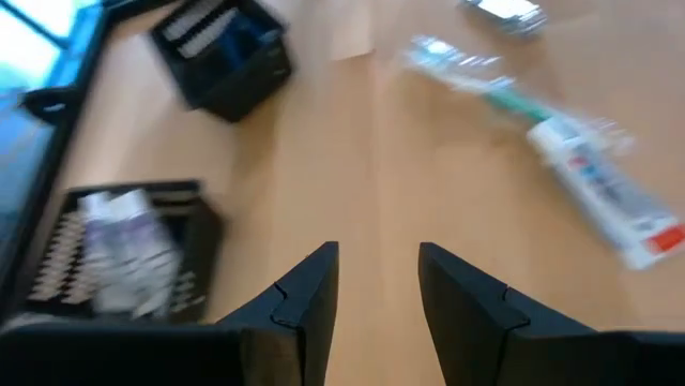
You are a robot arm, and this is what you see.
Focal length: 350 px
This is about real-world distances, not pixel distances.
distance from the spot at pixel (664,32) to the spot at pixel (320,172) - 26.7 cm
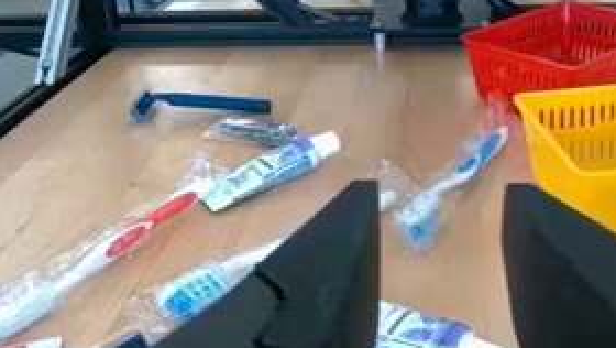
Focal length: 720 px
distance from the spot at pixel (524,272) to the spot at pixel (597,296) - 2.3 cm
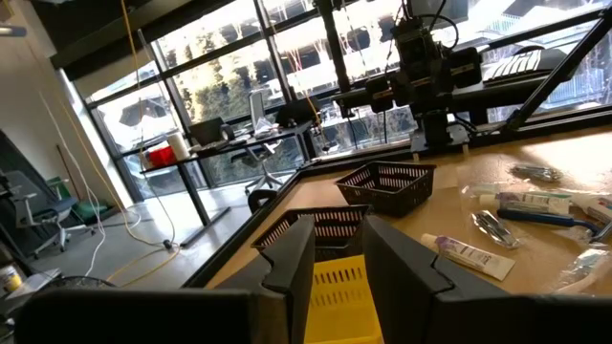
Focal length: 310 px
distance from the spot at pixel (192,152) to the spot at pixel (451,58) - 224.3 cm
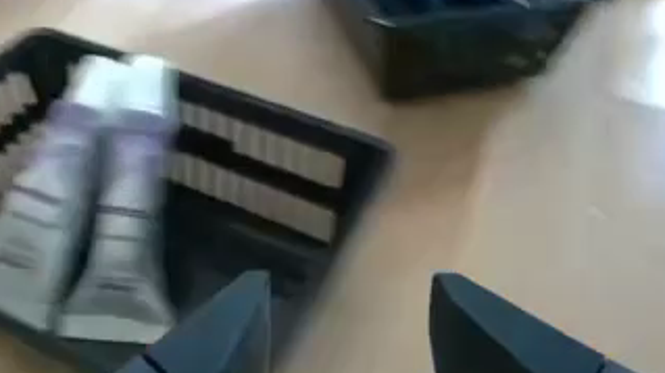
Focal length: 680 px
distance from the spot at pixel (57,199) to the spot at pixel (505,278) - 16.1 cm
